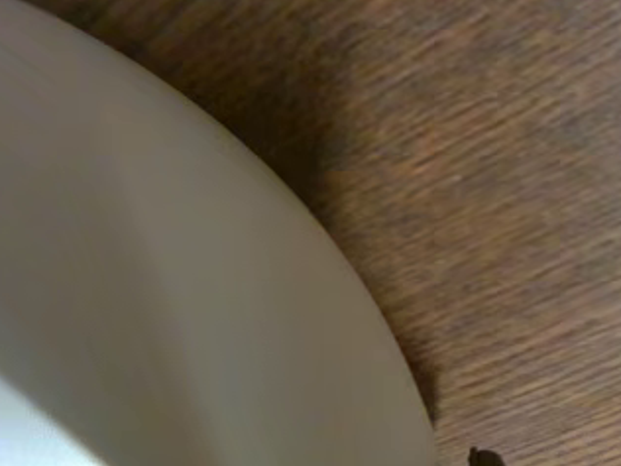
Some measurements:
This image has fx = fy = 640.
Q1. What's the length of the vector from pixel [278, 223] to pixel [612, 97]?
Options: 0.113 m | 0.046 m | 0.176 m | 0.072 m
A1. 0.046 m

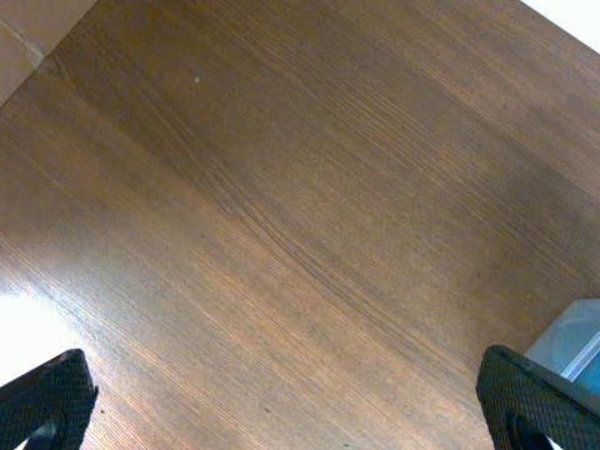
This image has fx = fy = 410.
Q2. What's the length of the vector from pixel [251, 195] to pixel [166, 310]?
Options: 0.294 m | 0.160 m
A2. 0.160 m

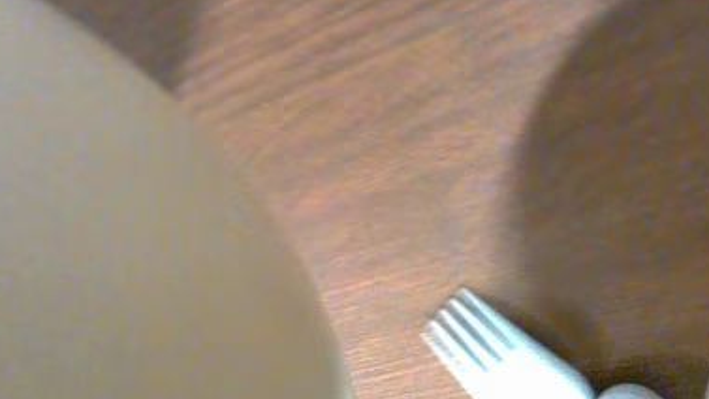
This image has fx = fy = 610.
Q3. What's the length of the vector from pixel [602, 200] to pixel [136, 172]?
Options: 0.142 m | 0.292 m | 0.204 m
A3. 0.142 m

